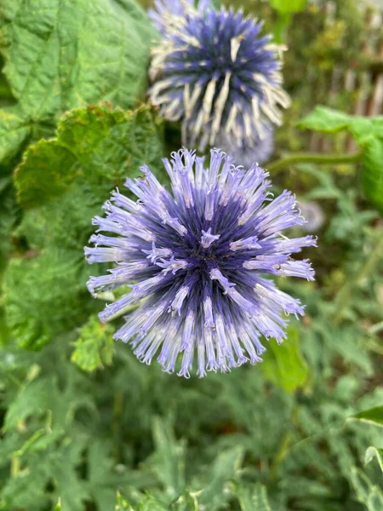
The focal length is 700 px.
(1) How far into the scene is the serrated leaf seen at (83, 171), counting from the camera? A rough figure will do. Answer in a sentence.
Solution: Relative to the camera, the serrated leaf seen at (83, 171) sits at a depth of 6 in.
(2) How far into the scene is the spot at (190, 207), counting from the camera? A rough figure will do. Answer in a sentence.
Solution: Relative to the camera, the spot at (190, 207) sits at a depth of 6 in.
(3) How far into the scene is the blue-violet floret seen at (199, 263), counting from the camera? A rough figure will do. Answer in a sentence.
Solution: Relative to the camera, the blue-violet floret seen at (199, 263) sits at a depth of 6 in.
